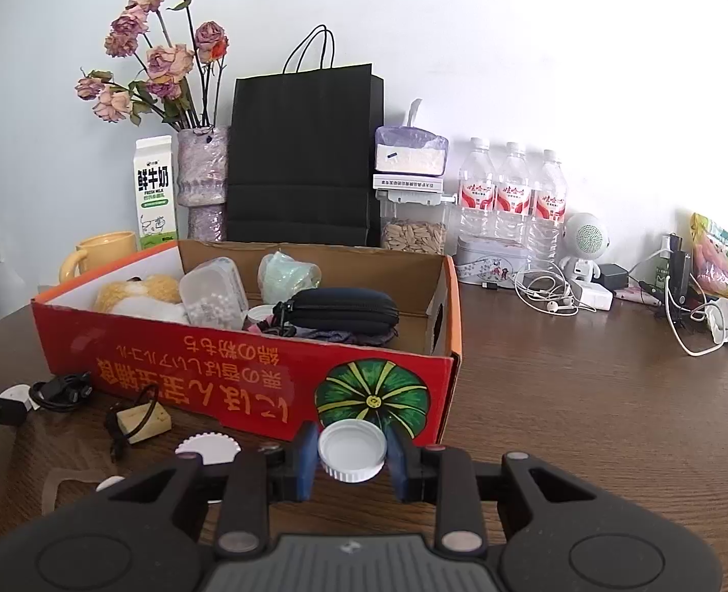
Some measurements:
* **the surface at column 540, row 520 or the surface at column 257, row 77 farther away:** The surface at column 257, row 77
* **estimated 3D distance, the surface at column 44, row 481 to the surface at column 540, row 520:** 25 cm
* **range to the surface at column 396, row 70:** 59 cm
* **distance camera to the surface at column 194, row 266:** 44 cm
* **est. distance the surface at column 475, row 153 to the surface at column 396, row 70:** 21 cm
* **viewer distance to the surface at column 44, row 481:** 14 cm
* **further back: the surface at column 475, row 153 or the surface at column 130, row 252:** The surface at column 475, row 153
